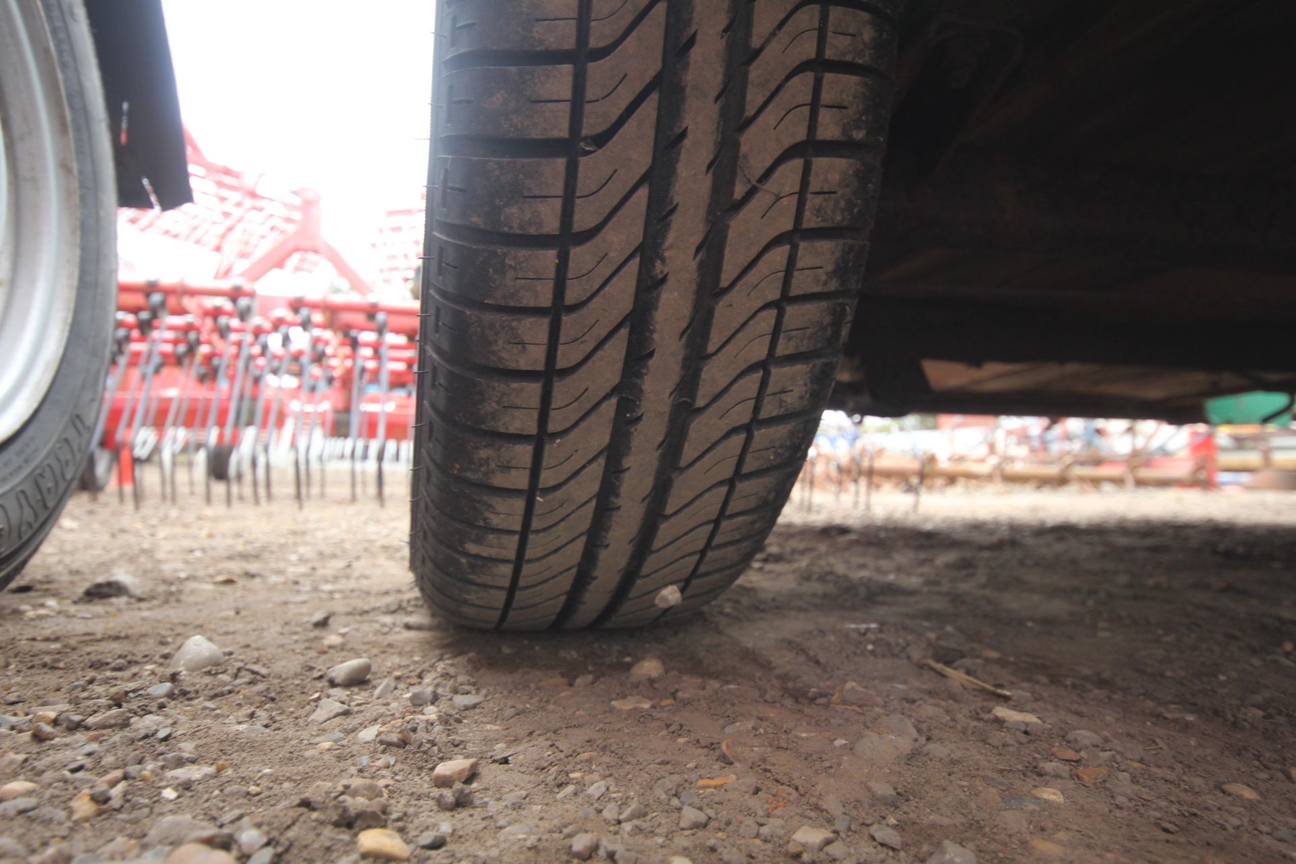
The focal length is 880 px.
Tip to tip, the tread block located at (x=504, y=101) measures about 48 mm.
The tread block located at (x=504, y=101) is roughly 25 mm across.
